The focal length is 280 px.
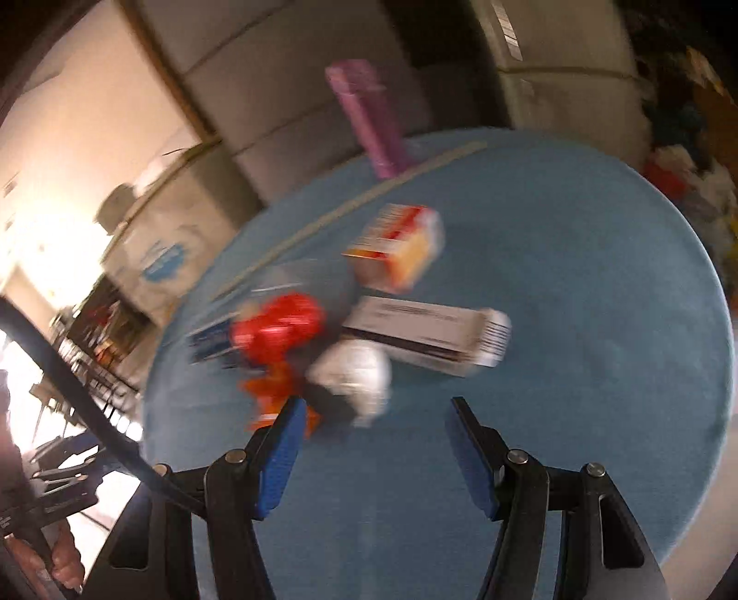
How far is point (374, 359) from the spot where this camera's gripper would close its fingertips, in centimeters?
6.2

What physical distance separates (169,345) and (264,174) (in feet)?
1.952

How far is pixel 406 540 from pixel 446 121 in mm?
1454

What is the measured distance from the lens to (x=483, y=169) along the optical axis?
1.148ft

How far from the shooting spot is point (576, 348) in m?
0.154

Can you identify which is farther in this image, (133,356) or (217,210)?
(133,356)

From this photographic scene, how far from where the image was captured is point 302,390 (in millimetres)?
225

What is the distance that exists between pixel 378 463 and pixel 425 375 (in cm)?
6.8

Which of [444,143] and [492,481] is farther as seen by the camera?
[444,143]

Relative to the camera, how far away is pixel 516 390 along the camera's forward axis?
158mm

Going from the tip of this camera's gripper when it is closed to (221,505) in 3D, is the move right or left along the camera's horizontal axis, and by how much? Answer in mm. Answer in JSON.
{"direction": "left", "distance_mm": 39}

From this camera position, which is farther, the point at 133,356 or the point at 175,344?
the point at 133,356

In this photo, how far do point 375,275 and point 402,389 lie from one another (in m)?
0.106

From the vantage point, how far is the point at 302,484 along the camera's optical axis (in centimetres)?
17.2

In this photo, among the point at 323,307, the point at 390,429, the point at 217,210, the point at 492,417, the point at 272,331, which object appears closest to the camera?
the point at 492,417

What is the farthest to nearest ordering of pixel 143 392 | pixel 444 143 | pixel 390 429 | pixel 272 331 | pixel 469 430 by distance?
pixel 444 143 > pixel 143 392 > pixel 272 331 > pixel 390 429 > pixel 469 430

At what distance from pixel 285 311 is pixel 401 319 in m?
0.093

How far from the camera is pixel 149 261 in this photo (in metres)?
1.069

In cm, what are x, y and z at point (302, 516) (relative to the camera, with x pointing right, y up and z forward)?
(-4.7, -13.1, 15.6)

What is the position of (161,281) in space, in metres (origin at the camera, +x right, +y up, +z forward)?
(-1.107, 0.224, 1.174)

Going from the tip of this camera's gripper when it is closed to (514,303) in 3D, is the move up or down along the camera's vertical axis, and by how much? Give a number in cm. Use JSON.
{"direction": "up", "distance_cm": 5.2}

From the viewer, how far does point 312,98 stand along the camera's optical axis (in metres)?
0.550

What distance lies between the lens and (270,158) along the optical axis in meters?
0.689

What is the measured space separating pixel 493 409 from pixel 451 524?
0.242 feet

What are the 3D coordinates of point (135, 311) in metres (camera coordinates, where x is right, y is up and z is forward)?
(-2.703, 0.149, 2.395)

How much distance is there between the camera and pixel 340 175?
0.563m

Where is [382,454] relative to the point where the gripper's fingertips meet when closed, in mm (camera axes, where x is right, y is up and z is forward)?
(5, -47, 37)
